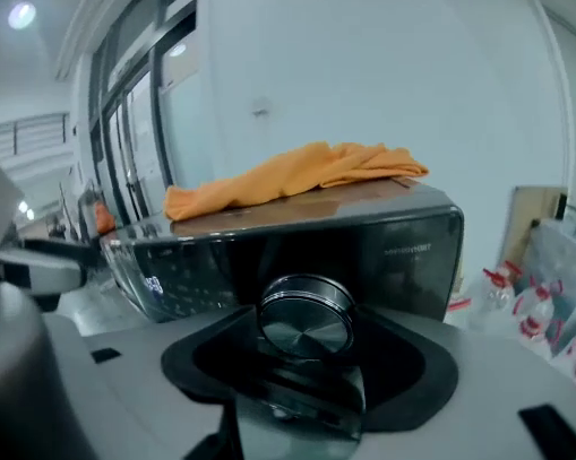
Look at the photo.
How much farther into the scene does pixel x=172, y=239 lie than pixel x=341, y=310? ~49 millimetres
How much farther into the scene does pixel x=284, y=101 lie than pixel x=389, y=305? ~618 millimetres
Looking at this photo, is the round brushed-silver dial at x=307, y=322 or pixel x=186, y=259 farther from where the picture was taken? pixel x=186, y=259
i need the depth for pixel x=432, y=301 ~93 millimetres
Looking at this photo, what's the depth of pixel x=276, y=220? ~115 millimetres
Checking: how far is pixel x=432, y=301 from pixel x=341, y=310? ~72 millimetres
